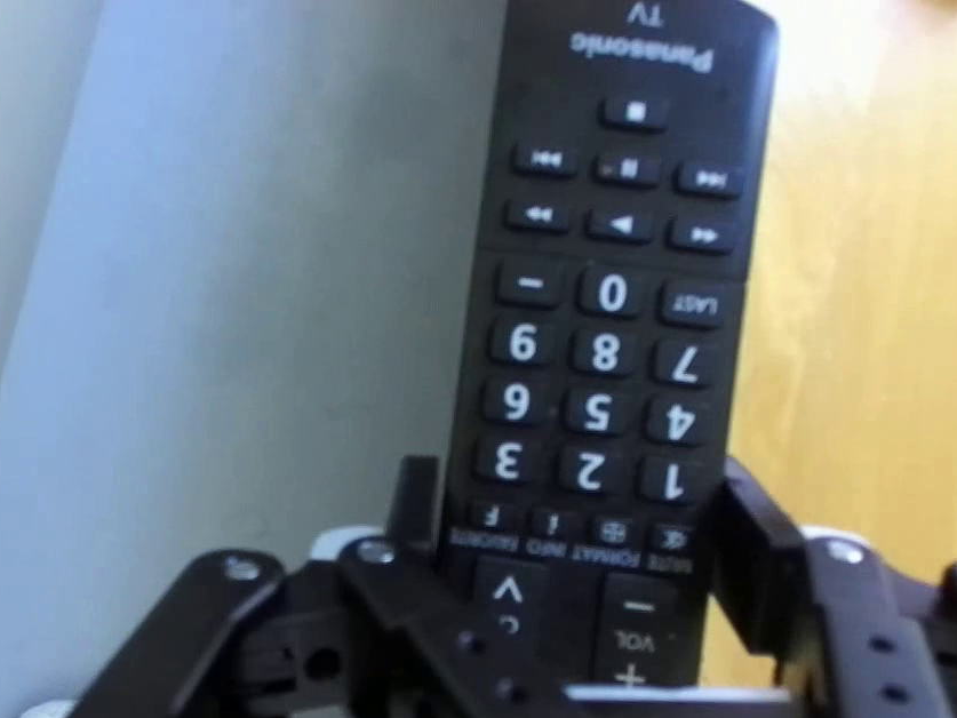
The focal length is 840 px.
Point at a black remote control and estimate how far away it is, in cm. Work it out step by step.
Pixel: (609, 276)
Edges: (468, 316), (736, 350)
Size in the image = sqrt((736 - 468)**2 + (350 - 316)**2) = 270 px
True size ~ 4.9 cm
Depth = focal length * true size / size in the image = 840 * 4.9 / 270 = 15.2 cm
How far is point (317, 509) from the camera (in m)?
0.477
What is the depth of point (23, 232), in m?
0.398
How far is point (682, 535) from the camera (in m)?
0.153
